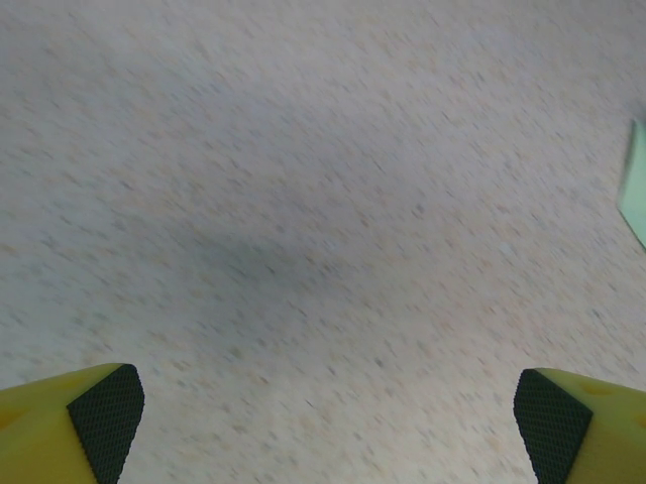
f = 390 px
which farther the spot at column 220, row 420 or the paper plane seen at column 636, row 187 = the paper plane seen at column 636, row 187
farthest of the spot at column 265, row 307 and the spot at column 246, row 129 = the spot at column 246, row 129
the spot at column 113, row 391 depth value = 3.2 inches
the spot at column 608, row 467 depth from viewpoint = 2.5 inches
